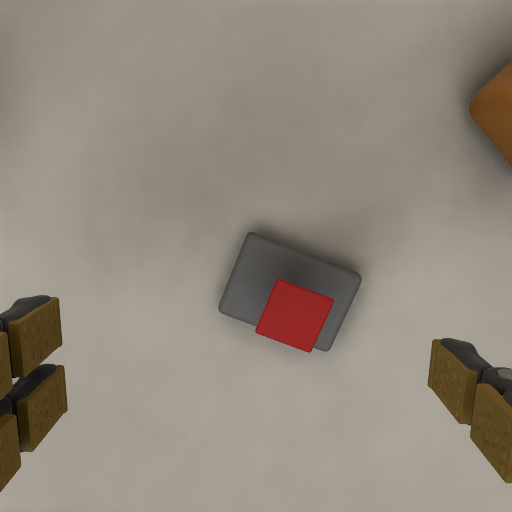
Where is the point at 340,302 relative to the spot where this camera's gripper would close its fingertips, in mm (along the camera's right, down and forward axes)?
(44, -15, 53)

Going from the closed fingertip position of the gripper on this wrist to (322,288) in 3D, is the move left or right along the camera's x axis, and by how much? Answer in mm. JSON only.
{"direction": "right", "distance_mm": 35}

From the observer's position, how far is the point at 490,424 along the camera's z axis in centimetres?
12.3

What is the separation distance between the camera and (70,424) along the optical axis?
0.803 ft

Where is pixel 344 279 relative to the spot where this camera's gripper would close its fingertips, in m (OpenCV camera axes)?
(0.046, -0.026, 0.050)

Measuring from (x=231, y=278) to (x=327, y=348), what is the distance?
5.9 cm

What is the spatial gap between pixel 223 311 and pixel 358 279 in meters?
0.07

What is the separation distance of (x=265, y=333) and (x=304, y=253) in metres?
0.05

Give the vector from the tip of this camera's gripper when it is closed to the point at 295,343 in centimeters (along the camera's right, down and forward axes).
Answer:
(2.0, 0.0, 2.7)

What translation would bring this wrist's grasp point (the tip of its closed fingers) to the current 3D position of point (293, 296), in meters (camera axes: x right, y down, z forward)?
(0.019, -0.020, 0.022)

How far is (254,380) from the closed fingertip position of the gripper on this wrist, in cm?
7.9

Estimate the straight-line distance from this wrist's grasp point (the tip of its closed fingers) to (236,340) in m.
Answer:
0.07

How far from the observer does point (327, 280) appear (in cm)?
21.5

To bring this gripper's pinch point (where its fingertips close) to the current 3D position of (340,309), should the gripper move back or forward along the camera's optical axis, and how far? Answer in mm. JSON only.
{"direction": "forward", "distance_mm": 53}

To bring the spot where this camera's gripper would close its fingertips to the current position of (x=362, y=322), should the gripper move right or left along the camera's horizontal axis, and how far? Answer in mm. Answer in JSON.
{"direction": "right", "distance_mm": 58}

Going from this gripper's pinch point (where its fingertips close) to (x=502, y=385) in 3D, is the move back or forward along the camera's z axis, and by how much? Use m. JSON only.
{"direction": "back", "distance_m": 0.036}

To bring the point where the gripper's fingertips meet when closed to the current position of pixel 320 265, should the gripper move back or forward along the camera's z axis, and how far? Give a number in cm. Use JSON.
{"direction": "forward", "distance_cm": 4.9}

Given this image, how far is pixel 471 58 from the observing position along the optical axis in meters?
0.20

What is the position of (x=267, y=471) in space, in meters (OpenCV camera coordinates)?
(0.006, 0.120, 0.251)

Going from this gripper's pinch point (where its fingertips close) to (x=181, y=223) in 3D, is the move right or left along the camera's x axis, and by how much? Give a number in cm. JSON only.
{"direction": "left", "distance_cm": 3.3}
